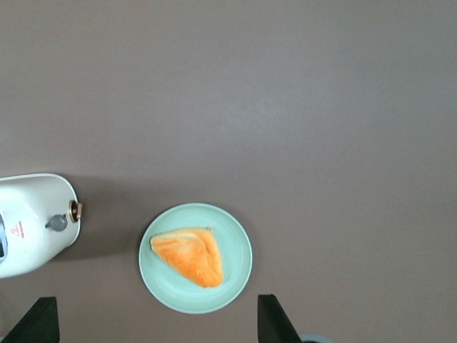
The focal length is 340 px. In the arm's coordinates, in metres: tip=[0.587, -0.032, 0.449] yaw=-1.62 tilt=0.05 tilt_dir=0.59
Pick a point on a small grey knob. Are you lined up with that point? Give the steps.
Small grey knob: pixel (56, 223)
Going straight down, the gripper lands at: (185, 183)
Gap right in the picture ≈ -0.175 m
Gap up in the picture ≈ -0.037 m
Picture right, in the arm's axes = (cos(yaw), sin(yaw)) = (cos(-1.62), sin(-1.62)) = (-0.049, -0.999)
Picture up, in the arm's axes = (-sin(yaw), cos(yaw)) = (0.999, -0.049)
Move = gap right · picture right + gap up · picture up = -0.175 · (-0.049, -0.999) + (-0.037) · (0.999, -0.049) = (-0.028, 0.177) m
New position = tip + move = (0.587, -0.032) + (-0.028, 0.177) = (0.559, 0.145) m
Distance to move = √((-0.028)² + 0.177²) = 0.179 m
Lined up (within 0.02 m)? 0.179 ≥ 0.02, so no
